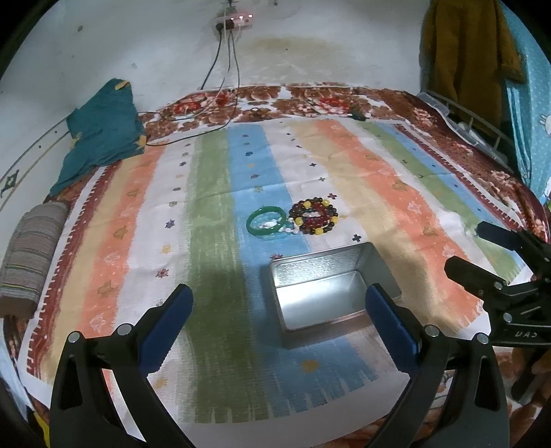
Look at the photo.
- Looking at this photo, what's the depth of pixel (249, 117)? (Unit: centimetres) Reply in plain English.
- Pixel (249, 117) is at a depth of 74.7 centimetres.
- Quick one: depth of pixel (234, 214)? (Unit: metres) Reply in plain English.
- From the viewpoint of this photo, pixel (234, 214) is 0.393 metres away.
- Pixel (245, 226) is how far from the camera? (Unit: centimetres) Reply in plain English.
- Pixel (245, 226) appears at a camera distance of 37.2 centimetres.
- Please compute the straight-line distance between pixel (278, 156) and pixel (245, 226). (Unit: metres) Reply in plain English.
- distance from pixel (278, 156) to pixel (245, 226) is roughly 0.253 metres
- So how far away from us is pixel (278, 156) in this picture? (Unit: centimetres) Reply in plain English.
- Pixel (278, 156) sits 53.4 centimetres from the camera.
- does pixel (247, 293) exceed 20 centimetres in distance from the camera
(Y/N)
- Y
